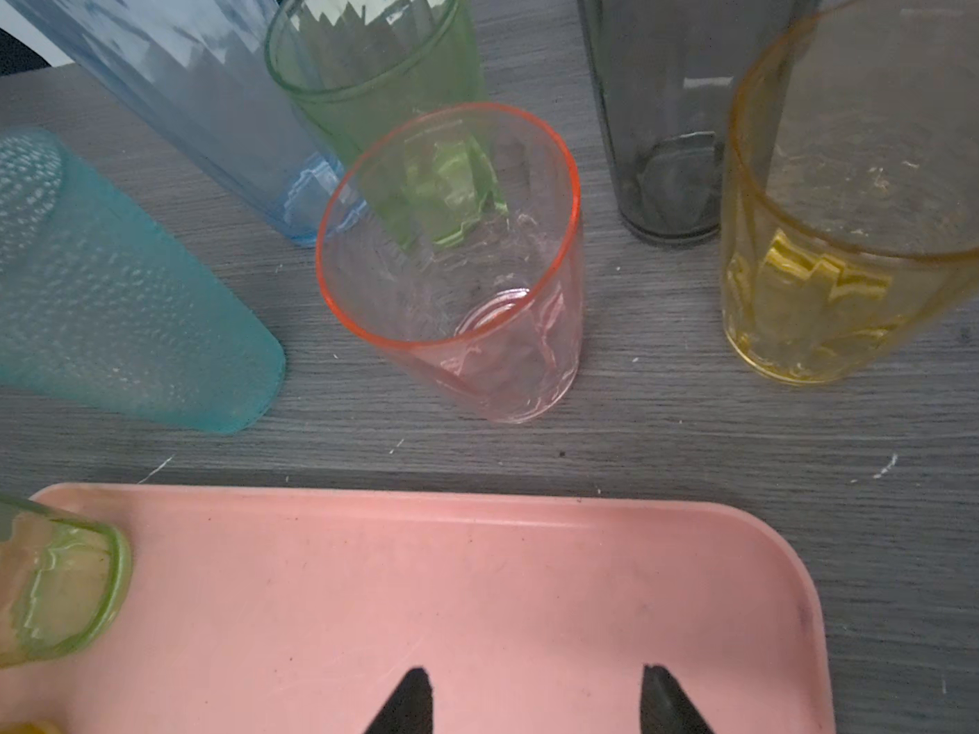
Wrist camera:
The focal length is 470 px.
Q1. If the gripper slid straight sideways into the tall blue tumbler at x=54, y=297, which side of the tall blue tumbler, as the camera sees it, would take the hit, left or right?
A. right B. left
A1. A. right

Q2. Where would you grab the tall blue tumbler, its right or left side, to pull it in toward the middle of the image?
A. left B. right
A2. B. right

